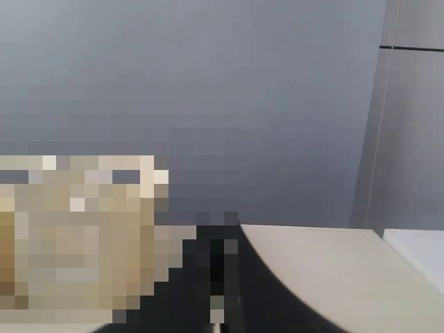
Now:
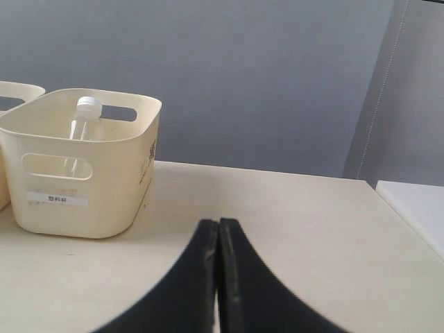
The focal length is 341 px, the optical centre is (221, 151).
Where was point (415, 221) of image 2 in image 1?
[427, 270]
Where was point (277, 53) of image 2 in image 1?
[272, 110]
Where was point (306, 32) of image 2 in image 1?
[298, 88]
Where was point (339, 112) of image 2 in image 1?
[339, 161]
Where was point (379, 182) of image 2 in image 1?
[386, 230]
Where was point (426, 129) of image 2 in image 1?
[427, 172]
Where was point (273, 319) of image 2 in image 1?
on the gripper
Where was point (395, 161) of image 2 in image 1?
[402, 206]
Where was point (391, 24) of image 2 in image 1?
[378, 76]
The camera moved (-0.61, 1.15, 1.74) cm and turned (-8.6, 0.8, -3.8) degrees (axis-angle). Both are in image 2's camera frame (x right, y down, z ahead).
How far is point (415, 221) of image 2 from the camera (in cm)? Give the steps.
Match in image 1: (427, 270)
Lens distortion: small
With the camera's turn undone = (427, 270) rotated by (8.6, -0.8, 3.8) degrees = (406, 227)
Shift in x = 406 - 415 = -9 px, too small to triangulate
Estimated depth ≈ 58.3 cm
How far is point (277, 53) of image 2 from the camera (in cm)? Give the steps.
Match in image 1: (272, 110)
Lens distortion: small
With the camera's turn undone = (272, 110) rotated by (8.6, -0.8, 3.8) degrees = (273, 60)
Shift in y = 60 - 53 = 7 px, too small to triangulate
Estimated depth ≈ 89.5 cm
